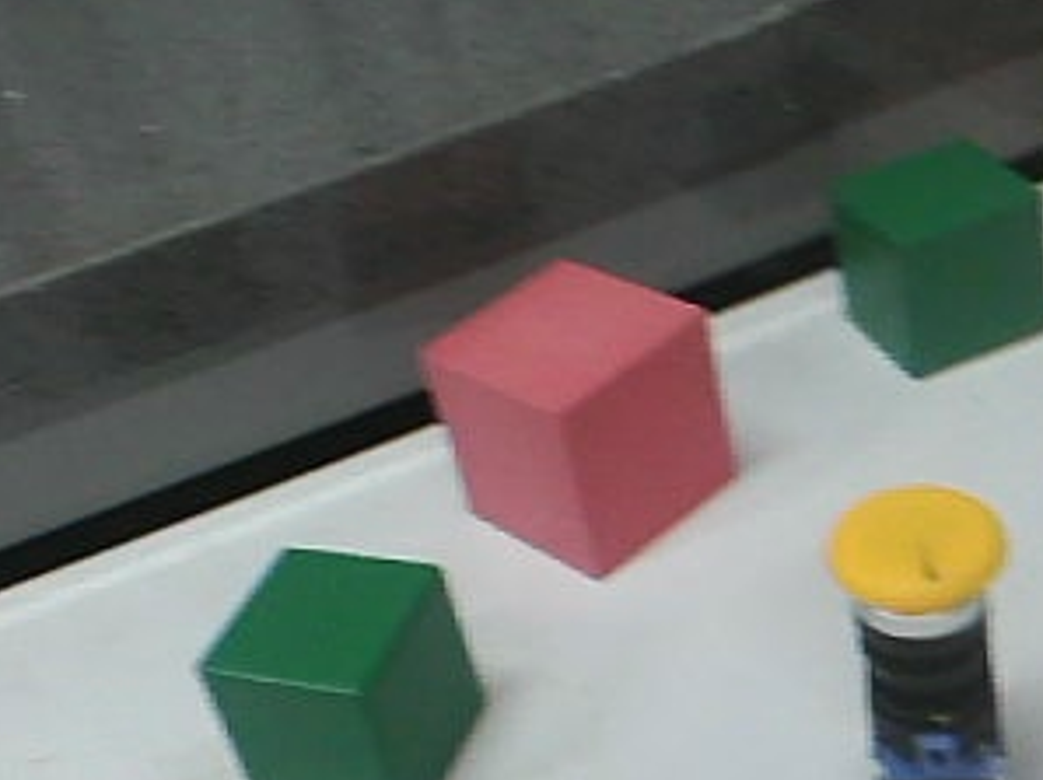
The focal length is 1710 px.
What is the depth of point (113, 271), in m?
0.508
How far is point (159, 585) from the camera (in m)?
0.540
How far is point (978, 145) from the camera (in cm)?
59.9
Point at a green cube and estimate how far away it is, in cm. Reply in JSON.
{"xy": [341, 676], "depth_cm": 41.0}
